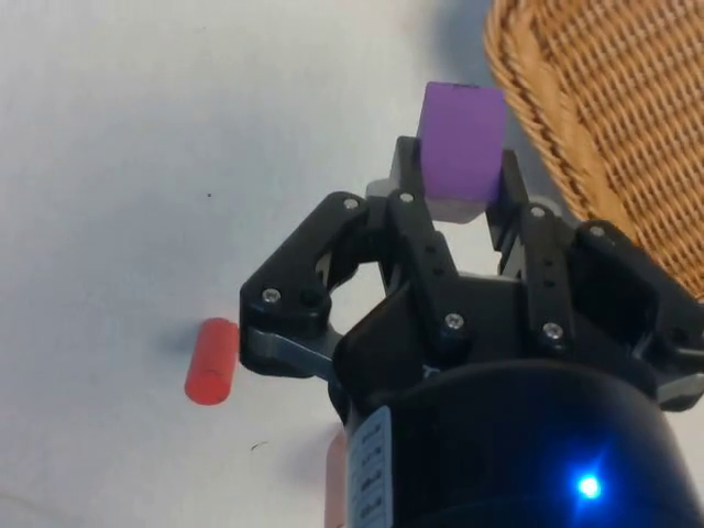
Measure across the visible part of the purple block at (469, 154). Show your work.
Physical size: about 2.5 cm
Edges: (421, 149), (500, 158)
Size in pixels = sqrt((500 - 421)^2 + (158 - 149)^2) = 80 px
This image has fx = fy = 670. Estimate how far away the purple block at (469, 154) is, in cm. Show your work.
Depth = focal length * physical size / size in pixels = 670 * 2.5 / 80 = 20.9 cm
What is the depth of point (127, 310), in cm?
46.6
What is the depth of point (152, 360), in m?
0.490
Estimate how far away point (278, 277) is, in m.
0.158
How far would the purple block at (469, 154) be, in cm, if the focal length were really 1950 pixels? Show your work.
Depth = focal length * physical size / size in pixels = 1950 * 2.5 / 80 = 60.9 cm
